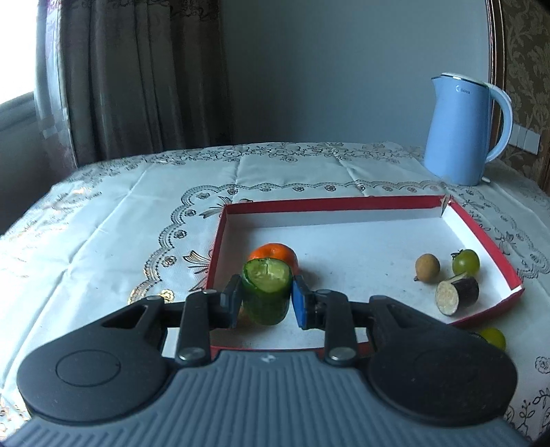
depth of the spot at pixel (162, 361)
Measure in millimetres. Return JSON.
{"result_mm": 55}
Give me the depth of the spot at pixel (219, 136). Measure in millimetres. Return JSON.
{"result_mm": 1275}
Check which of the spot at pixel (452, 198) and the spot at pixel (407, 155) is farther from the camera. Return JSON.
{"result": "spot at pixel (407, 155)"}
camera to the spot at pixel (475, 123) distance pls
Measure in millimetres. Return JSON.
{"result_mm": 357}
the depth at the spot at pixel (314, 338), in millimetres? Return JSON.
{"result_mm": 183}
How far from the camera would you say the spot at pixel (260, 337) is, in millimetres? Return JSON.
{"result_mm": 185}
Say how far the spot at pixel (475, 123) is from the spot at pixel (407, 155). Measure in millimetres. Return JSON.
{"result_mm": 204}
